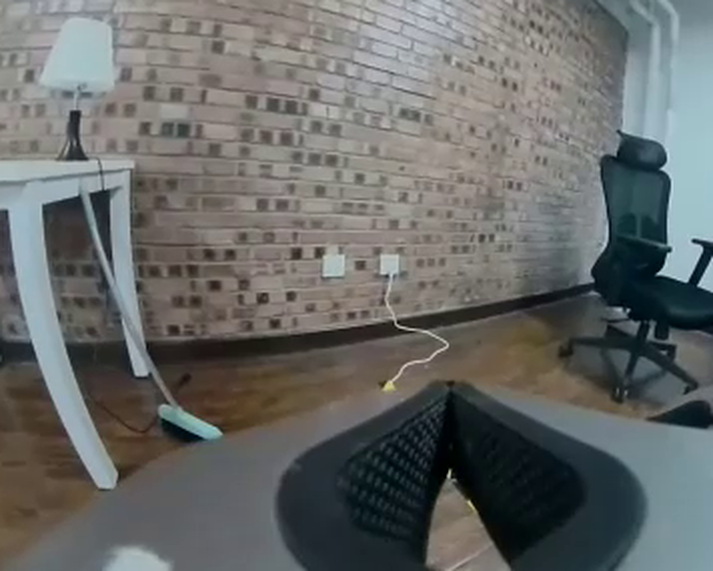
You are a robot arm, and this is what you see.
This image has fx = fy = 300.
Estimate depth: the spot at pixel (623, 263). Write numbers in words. nine hundred forty-eight millimetres
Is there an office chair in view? yes
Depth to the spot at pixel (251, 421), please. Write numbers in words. nine hundred eighty-eight millimetres
